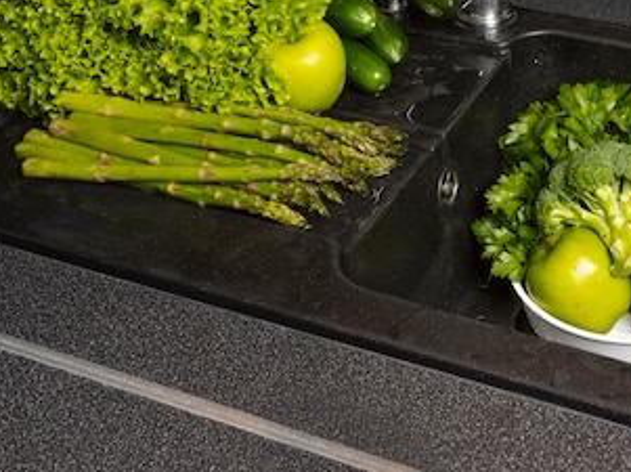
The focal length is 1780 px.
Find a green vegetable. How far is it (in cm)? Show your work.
Location: (212, 156)
Edge pixels: (19, 143), (393, 164)
Apparent size = √((393 − 19)² + (164 − 143)²) = 375 px
Actual size ≈ 25.1 cm
Depth = focal length × actual size / apparent size = 1780 × 25.1 / 375 = 119.1 cm
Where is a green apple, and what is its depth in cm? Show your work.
Location: (579, 280)
Edge pixels: (539, 246), (619, 317)
Apparent size = √((619 − 539)² + (317 − 246)²) = 107 px
Actual size ≈ 6.9 cm
Depth = focal length × actual size / apparent size = 1780 × 6.9 / 107 = 114.8 cm
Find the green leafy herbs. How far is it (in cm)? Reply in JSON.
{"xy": [145, 15], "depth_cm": 120.2}
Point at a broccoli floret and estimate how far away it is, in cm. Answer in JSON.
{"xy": [613, 200], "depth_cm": 116.7}
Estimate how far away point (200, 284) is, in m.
1.099
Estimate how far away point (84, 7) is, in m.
1.225
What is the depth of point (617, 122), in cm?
127.3
